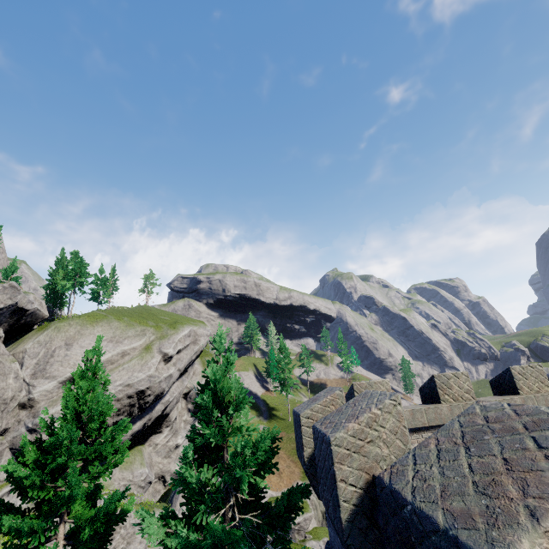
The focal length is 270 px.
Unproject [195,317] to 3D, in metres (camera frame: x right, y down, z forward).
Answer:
(-22.73, 12.41, 78.62)

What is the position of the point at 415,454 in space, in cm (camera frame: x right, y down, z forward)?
(127, 161, 247)

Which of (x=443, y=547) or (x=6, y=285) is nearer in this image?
(x=443, y=547)

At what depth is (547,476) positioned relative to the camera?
1553mm

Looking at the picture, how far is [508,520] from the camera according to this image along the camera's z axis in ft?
4.72

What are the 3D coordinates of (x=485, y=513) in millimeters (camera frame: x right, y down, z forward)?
(1186, 1345, 1546)

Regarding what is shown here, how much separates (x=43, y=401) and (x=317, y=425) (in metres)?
36.2

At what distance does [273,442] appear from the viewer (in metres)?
8.31

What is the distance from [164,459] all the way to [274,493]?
58.6ft

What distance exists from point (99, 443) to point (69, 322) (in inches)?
1271

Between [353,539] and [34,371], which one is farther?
[34,371]

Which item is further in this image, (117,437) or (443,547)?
(117,437)

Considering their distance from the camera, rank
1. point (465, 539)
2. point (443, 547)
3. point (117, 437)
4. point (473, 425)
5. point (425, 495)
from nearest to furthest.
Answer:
point (465, 539) → point (443, 547) → point (425, 495) → point (473, 425) → point (117, 437)

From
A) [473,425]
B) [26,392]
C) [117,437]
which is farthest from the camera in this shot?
[26,392]

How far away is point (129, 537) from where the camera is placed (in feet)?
76.9

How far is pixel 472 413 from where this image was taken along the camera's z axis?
259 centimetres

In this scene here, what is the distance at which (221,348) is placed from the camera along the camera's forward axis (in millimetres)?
8641

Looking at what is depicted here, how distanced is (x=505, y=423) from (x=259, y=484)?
9068 mm

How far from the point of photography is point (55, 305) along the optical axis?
55.0m

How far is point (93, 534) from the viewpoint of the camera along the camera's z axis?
29.8 feet

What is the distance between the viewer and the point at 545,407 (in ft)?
6.91

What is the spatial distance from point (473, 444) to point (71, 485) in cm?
1103

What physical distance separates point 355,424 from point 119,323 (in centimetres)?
4208
